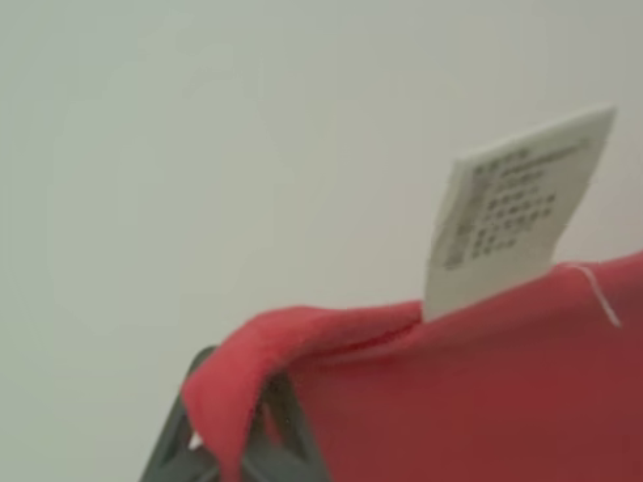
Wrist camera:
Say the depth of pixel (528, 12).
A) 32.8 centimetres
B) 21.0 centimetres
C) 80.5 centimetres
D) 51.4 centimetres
D)
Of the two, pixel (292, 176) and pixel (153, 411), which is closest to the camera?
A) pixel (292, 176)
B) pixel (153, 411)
B)
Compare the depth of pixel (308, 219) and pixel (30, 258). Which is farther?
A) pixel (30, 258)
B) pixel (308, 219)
B)
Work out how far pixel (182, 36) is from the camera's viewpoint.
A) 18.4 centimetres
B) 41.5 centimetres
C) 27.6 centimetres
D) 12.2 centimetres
B)
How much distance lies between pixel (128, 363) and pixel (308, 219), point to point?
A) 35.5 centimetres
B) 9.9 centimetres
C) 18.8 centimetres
C)
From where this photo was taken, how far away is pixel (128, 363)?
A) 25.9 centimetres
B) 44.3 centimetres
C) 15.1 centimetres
A)
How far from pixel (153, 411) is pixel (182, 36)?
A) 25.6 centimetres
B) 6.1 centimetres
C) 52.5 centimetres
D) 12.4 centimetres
A)
